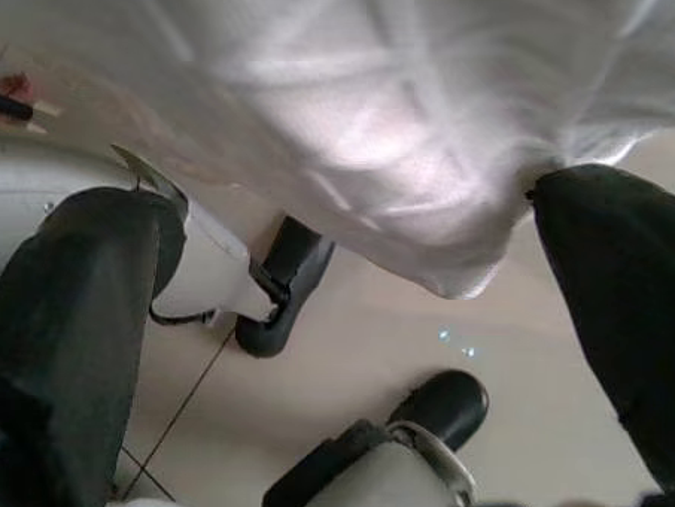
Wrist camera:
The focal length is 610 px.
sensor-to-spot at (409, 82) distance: 8 cm
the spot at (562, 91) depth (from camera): 8 cm
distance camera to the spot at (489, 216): 11 cm
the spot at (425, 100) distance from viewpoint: 9 cm
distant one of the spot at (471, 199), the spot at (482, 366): the spot at (482, 366)
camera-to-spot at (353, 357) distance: 69 cm
